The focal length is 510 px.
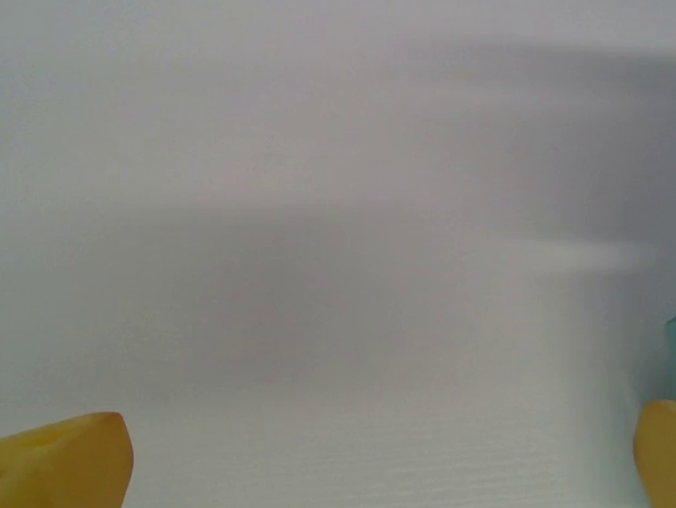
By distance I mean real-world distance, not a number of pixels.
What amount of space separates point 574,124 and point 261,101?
0.218 metres

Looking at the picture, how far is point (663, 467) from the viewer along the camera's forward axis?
8.2 cm

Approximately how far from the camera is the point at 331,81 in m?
0.335

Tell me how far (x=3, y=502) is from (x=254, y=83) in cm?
29.4

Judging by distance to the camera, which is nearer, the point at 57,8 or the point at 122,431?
the point at 122,431

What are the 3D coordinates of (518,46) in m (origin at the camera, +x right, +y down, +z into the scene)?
(0.137, -0.158, 0.377)

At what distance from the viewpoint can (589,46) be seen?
15.31 inches

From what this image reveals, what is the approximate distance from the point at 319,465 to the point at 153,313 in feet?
0.357

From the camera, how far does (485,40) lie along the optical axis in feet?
1.226

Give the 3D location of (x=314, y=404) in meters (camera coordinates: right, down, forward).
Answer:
(-0.011, 0.073, 0.248)

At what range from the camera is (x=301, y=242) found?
0.283m

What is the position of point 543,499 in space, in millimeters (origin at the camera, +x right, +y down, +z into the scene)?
(100, 119, 243)

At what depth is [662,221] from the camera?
1.068 feet

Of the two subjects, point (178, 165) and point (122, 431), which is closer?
point (122, 431)

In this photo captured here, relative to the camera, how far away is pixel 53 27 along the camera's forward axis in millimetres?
322

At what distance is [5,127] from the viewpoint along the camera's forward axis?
0.945 feet

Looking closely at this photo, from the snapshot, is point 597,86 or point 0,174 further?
point 597,86

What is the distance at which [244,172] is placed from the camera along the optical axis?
0.297m

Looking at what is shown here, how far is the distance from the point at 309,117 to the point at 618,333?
0.740 ft

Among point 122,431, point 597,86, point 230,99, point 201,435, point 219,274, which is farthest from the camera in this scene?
point 597,86

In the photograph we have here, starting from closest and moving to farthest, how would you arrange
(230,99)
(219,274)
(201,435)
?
(201,435) → (219,274) → (230,99)

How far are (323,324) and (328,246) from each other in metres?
0.045

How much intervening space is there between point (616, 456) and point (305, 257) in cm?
19.3
